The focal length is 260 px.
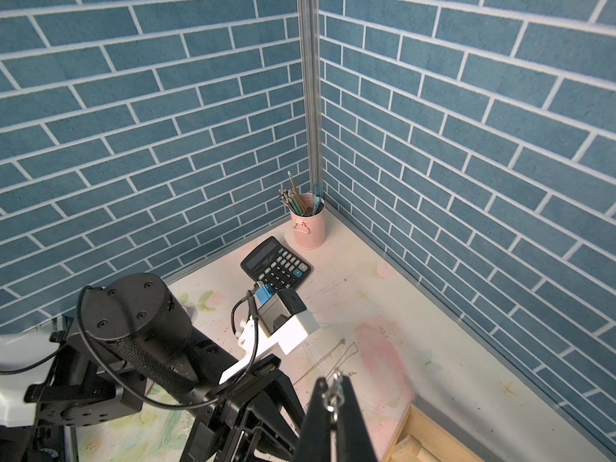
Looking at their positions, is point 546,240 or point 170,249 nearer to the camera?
point 546,240

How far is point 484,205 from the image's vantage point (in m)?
0.430

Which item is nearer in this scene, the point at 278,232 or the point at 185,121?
the point at 185,121

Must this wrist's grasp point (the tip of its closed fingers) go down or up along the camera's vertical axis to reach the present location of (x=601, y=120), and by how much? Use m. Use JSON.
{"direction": "up", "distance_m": 0.172}

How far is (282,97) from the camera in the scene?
662mm

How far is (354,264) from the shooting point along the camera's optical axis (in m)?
0.696

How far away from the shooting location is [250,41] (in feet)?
1.824

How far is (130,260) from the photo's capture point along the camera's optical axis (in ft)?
2.199

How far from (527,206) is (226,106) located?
0.606 meters

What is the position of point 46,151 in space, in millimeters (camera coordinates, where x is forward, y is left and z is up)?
(475, 439, 125)

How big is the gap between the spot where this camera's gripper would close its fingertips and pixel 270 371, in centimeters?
17.6

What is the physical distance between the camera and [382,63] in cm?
49.0

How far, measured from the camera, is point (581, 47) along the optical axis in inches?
10.61

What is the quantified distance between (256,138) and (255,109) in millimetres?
65

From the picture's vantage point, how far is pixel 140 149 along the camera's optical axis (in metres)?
0.552

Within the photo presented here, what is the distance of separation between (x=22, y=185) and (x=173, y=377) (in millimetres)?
471

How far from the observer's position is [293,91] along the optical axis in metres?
0.673

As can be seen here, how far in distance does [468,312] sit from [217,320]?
576 mm

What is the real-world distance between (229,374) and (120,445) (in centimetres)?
40.3

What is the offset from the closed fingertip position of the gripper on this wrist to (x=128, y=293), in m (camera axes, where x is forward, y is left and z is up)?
(0.150, 0.167, 0.001)

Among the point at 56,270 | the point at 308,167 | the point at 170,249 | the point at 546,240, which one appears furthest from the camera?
the point at 308,167

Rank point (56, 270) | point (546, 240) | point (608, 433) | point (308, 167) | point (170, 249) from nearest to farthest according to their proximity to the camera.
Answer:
point (546, 240) < point (608, 433) < point (56, 270) < point (170, 249) < point (308, 167)

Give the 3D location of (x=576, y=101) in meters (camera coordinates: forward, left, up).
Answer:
(0.286, -0.316, 0.143)

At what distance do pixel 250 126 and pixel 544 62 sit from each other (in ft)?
1.839

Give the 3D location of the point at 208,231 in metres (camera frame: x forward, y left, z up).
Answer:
(0.755, 0.278, -0.003)

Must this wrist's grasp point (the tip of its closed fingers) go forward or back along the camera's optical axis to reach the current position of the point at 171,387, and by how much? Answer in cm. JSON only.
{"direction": "forward", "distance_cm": 16.2}
